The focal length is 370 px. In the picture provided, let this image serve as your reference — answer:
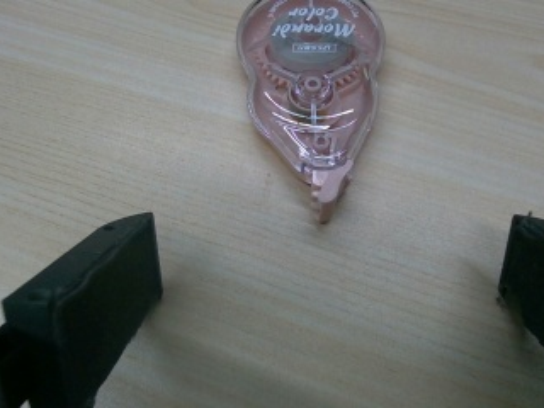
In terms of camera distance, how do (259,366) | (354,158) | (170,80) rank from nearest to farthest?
(259,366)
(354,158)
(170,80)

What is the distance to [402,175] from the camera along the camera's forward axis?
0.375 feet

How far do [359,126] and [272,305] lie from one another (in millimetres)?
59

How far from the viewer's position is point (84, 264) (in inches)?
2.55

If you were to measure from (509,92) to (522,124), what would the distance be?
0.015 metres

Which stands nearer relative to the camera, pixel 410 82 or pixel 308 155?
pixel 308 155

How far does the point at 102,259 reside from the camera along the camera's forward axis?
0.219 ft

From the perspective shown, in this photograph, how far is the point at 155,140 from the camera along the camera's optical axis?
126 millimetres

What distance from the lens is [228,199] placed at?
0.374 feet

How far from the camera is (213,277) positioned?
103 mm

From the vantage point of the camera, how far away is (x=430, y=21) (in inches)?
5.76

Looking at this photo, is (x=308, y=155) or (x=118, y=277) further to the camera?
(x=308, y=155)

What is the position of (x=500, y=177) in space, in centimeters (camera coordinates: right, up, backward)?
(7.2, 0.8, -11.2)

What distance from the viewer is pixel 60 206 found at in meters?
0.117

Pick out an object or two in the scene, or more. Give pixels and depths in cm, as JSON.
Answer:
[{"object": "dispenser", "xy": [313, 84], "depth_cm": 11.7}]

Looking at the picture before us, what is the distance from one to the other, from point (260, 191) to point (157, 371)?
5.6cm

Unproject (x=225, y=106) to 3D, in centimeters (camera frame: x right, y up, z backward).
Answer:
(-1.6, 3.4, -13.1)

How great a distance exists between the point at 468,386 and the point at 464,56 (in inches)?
4.56
